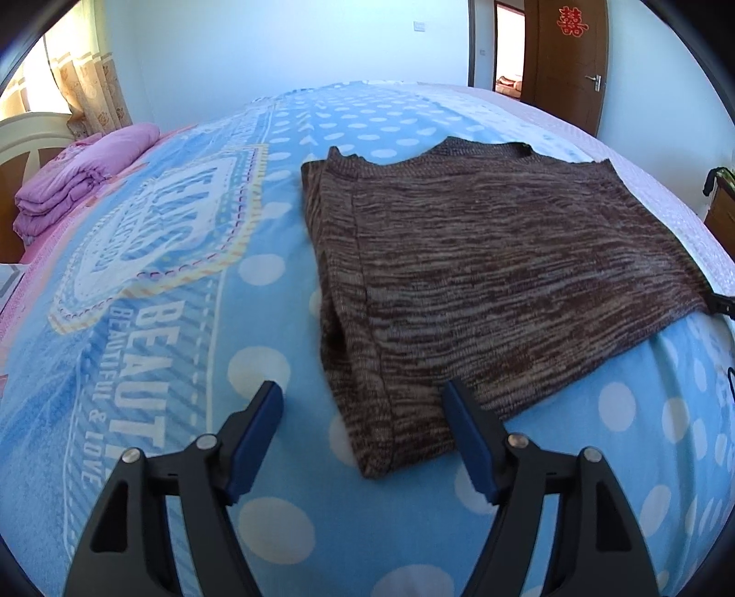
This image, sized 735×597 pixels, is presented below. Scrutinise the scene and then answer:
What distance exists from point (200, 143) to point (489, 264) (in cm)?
59.7

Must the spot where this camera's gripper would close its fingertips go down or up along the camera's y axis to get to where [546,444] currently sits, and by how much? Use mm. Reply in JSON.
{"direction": "down", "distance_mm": 25}

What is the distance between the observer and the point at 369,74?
4.968 feet

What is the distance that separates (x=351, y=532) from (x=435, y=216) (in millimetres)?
188

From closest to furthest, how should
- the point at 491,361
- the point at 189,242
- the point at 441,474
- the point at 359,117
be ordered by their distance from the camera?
the point at 441,474, the point at 491,361, the point at 189,242, the point at 359,117

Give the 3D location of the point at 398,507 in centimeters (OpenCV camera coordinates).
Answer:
(1.5, 7.4, 8.7)

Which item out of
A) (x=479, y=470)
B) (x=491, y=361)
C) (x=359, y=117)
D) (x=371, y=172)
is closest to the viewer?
(x=479, y=470)

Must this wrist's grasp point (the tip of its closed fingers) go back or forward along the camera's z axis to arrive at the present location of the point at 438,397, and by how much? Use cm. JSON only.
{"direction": "back", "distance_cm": 2.3}

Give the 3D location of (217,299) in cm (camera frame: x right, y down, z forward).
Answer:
(-8.7, -0.8, 15.8)

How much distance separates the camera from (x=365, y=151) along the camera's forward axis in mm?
307

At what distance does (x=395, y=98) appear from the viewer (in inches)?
21.68

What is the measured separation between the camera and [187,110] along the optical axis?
135.9cm

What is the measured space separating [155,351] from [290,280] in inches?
3.77

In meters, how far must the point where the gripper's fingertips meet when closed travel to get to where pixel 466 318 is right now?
0.063

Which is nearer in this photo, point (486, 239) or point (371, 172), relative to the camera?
point (486, 239)

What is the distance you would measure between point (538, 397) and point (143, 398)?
0.660ft

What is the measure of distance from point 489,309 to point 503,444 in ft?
0.274

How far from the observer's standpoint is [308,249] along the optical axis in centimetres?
18.3

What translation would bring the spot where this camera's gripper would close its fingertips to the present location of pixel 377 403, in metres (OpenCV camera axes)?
(0.007, 0.000, -0.026)

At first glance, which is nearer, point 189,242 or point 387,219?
point 387,219

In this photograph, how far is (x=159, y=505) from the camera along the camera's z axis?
5.2cm

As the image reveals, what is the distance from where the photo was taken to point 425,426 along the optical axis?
0.323 ft

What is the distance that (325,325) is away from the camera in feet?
0.432

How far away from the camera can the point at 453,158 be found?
0.819 feet

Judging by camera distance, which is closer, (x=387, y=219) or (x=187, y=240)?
(x=387, y=219)

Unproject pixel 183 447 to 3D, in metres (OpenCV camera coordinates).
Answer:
(-0.081, 0.063, 0.101)

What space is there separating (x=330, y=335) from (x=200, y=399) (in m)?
0.073
